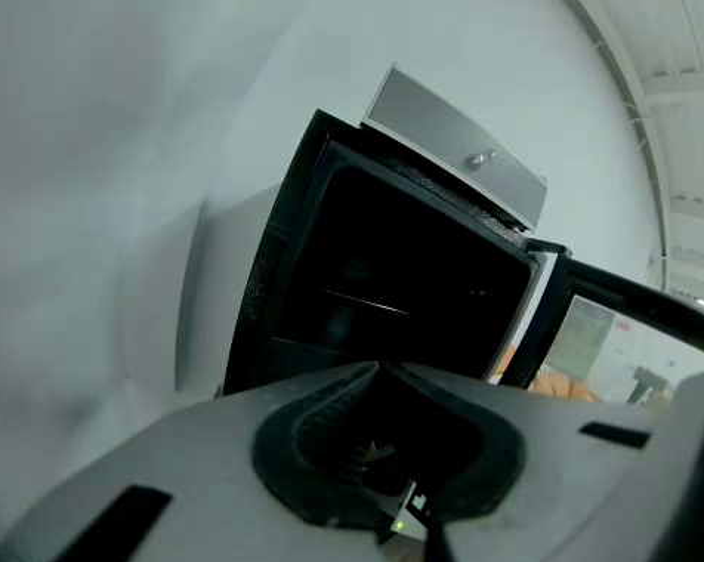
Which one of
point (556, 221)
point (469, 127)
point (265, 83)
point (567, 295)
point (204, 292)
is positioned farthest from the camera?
point (556, 221)

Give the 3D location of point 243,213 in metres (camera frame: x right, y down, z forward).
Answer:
(-0.218, -0.128, 0.410)

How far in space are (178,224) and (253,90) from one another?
292 millimetres

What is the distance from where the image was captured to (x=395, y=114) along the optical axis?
14.6 cm

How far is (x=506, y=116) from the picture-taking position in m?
0.45

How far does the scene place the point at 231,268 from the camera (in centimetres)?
44.0

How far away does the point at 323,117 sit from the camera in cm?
14.4

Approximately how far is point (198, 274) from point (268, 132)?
12.62 inches

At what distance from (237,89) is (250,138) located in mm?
98

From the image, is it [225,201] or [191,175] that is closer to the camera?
[191,175]

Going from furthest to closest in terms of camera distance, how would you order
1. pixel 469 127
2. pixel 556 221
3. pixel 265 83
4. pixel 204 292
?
pixel 556 221
pixel 204 292
pixel 265 83
pixel 469 127

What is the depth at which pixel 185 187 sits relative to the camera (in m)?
0.34

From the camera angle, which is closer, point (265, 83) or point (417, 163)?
point (417, 163)

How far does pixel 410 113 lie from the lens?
147mm

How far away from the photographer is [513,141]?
48.0cm

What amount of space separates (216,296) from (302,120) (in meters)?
0.41

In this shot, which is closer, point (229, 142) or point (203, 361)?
point (229, 142)

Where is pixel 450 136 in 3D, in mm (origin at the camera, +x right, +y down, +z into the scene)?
(85, -125, 158)

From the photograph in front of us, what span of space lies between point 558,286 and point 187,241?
60.3 cm

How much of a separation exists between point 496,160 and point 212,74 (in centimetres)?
49.7

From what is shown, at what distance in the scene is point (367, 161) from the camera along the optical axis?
0.16 m

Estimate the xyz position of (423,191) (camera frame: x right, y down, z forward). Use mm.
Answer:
(64, -80, 182)

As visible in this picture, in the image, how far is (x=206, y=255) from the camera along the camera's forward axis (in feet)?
1.37
